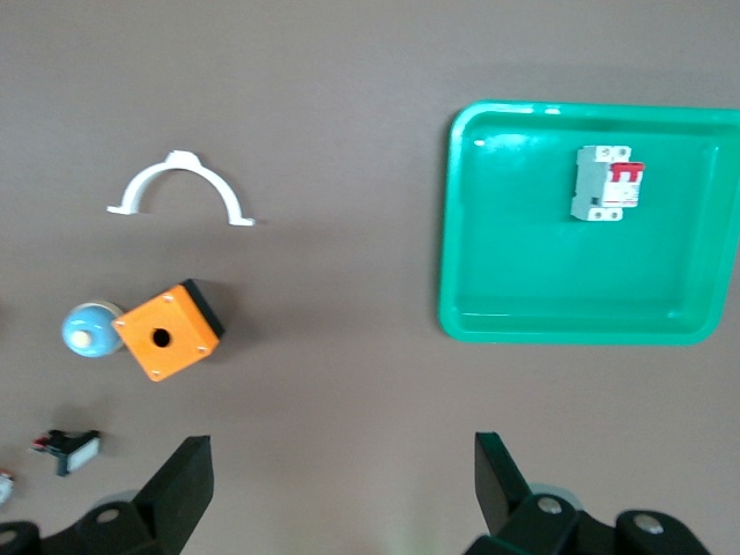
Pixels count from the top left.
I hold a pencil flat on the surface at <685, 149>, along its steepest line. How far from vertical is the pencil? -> About 89 deg.
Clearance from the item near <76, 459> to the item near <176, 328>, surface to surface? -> About 6 inches.
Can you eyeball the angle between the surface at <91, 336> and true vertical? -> About 79 deg.
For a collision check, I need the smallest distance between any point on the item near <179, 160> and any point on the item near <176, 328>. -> About 3 inches.
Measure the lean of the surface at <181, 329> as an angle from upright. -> About 87 deg.
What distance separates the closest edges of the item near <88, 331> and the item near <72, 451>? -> About 5 inches.
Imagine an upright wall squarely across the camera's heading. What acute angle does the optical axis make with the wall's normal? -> About 76 deg.
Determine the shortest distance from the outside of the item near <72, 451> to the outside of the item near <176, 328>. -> About 6 inches.
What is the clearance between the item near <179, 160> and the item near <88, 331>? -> About 4 inches.
